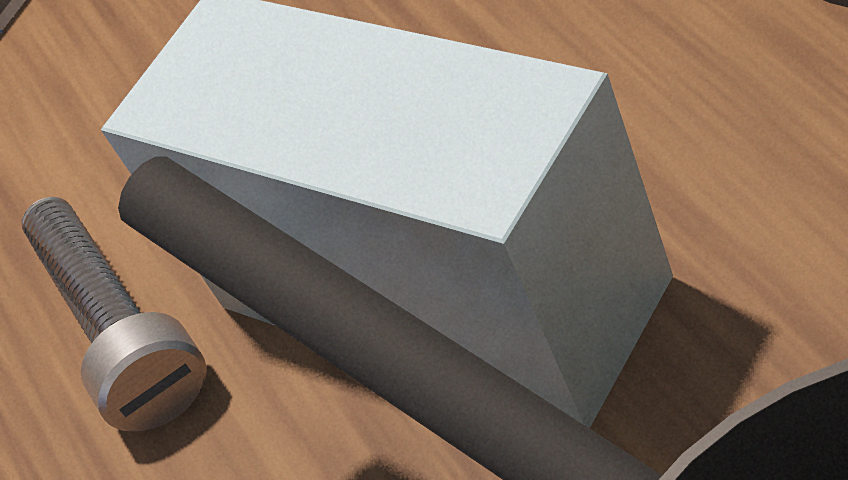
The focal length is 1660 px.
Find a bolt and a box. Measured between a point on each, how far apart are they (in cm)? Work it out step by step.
Bolt: at (127, 343), depth ≈ 53.3 cm
Box: at (421, 179), depth ≈ 45.5 cm
Difference in the image plane ≈ 10.7 cm
Depth difference = 53.3 − 45.5 = 7.8 cm
Distance = √(difference in the image plane² + depth difference²) = √(10.7² + 7.8²) = 13.2 cm
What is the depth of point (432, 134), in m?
0.46
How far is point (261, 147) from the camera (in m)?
0.48
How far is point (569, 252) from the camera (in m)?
0.47
